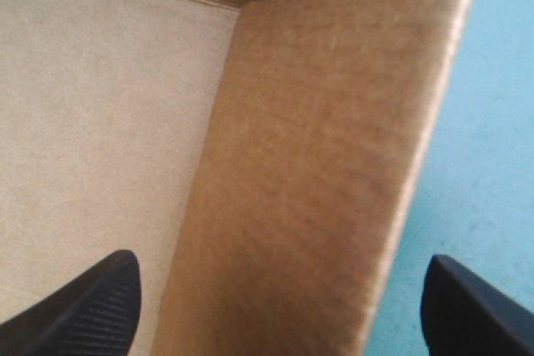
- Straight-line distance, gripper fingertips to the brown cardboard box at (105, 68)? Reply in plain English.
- The brown cardboard box is located 12.5 cm from the end effector's fingertips.
